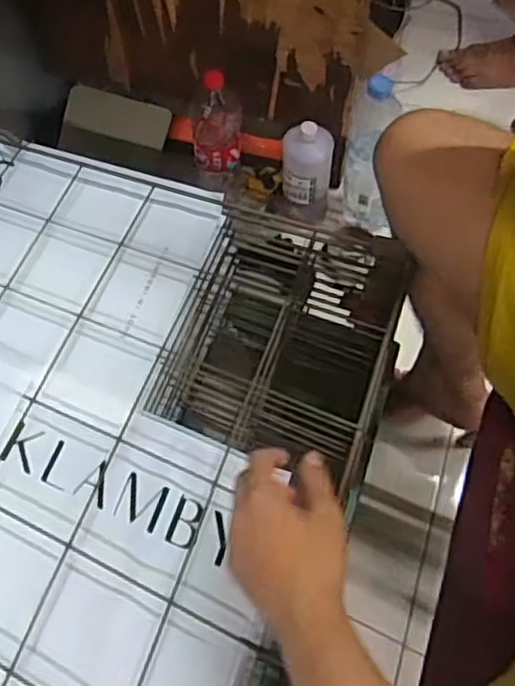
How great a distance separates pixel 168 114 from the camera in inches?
43.48

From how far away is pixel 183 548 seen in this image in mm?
660

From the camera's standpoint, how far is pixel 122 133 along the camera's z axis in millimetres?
1121

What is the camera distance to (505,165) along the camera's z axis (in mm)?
565

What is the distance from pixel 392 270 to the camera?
2.525ft

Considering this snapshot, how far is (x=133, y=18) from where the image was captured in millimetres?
958

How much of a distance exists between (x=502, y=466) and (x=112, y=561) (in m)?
0.348

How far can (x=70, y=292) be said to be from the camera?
0.758 meters

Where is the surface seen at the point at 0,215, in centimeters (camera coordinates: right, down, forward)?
(-33.4, -16.8, 80.1)

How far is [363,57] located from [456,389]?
47.0 cm

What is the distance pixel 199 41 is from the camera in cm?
96.2

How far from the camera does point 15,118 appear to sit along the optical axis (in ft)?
3.748

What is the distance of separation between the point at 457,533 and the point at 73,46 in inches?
36.27

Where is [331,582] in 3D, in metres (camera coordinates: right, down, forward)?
(0.044, 0.148, 0.509)

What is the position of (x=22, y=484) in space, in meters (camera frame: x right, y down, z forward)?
(-0.238, 0.130, 0.682)

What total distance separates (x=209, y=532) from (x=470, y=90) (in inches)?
40.51

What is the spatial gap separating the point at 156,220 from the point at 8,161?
0.238 meters

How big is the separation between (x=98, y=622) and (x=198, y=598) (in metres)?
0.090
